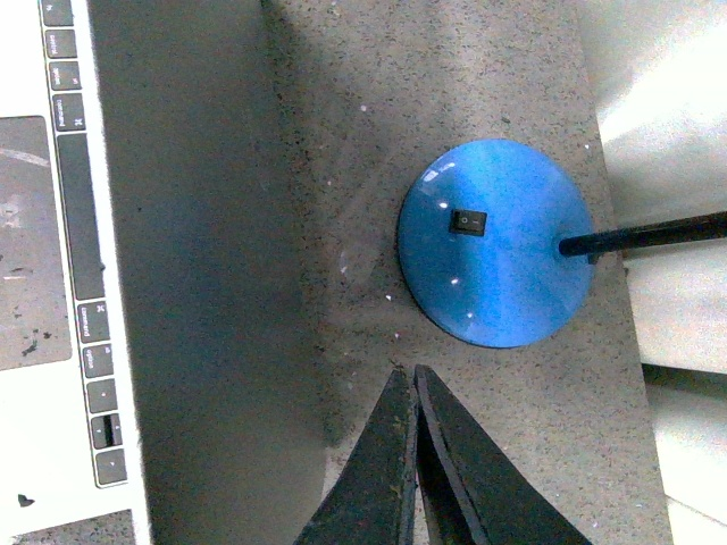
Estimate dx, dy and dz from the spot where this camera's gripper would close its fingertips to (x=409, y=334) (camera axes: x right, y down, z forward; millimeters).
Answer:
(21, 14, 192)

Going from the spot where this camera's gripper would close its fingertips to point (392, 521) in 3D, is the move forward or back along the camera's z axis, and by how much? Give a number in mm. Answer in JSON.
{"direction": "back", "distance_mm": 42}

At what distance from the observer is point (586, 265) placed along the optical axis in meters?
0.303

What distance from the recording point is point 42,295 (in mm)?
240

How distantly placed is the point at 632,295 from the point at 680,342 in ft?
0.154

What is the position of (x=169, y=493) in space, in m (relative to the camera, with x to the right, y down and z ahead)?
(-0.033, 0.037, 0.076)

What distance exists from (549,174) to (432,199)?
3.37 inches

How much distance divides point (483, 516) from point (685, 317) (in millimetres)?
298

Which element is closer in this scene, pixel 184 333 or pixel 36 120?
pixel 184 333

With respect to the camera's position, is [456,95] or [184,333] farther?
[456,95]

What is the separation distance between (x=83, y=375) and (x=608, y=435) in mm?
338

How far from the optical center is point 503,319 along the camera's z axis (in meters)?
0.290

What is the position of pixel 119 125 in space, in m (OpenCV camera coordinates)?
(-0.041, -0.026, 0.076)

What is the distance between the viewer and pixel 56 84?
24.9 centimetres

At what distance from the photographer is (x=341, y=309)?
28.4 cm

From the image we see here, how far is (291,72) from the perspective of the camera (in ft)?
0.960

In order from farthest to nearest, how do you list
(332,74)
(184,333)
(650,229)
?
(332,74)
(650,229)
(184,333)

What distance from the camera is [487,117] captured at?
0.320m

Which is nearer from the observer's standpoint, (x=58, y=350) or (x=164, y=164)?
(x=164, y=164)

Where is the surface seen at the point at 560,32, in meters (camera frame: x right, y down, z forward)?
(0.150, -0.188, 0.342)

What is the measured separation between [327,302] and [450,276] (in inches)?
3.08

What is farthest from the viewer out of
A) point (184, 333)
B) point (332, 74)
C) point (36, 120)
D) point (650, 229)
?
point (332, 74)

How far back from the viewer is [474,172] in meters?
0.293

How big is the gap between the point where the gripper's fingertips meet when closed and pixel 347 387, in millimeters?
186

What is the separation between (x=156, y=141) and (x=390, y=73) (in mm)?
252

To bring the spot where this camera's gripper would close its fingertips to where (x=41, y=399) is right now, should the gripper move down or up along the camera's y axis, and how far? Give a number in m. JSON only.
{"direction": "down", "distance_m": 0.041}

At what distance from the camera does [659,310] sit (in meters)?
0.309
